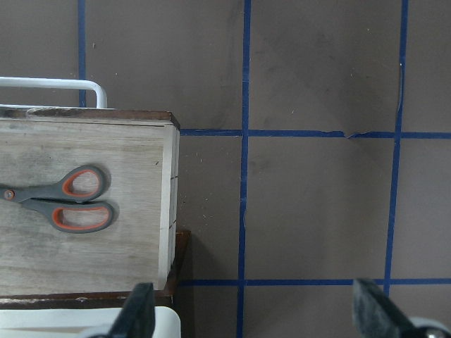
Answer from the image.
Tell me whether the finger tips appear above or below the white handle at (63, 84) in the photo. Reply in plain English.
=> In the photo, the finger tips are below the white handle at (63, 84).
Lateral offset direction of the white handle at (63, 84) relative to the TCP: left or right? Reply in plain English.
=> The white handle at (63, 84) is positioned to the gripper's left.
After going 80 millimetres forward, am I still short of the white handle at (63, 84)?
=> Yes
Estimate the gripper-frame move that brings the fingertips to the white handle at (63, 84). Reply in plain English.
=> In the end effector's own frame, reaching the white handle at (63, 84) takes a move of 187 millimetres left, 127 millimetres up and 205 millimetres forward.
